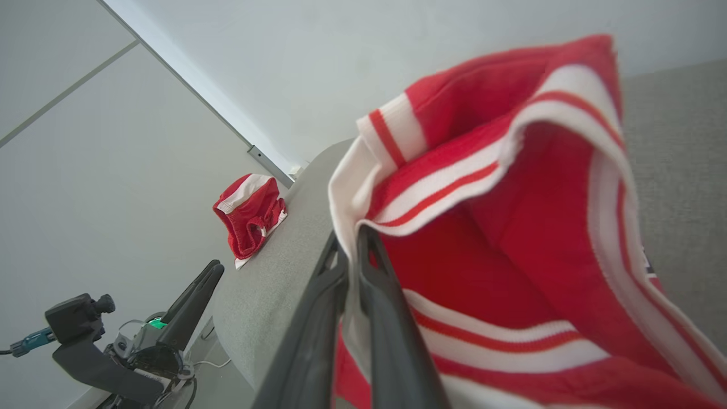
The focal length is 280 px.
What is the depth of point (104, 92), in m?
0.83
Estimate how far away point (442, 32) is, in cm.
46.7
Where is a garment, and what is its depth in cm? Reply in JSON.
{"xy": [248, 208], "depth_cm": 50.1}
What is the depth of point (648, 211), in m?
0.18
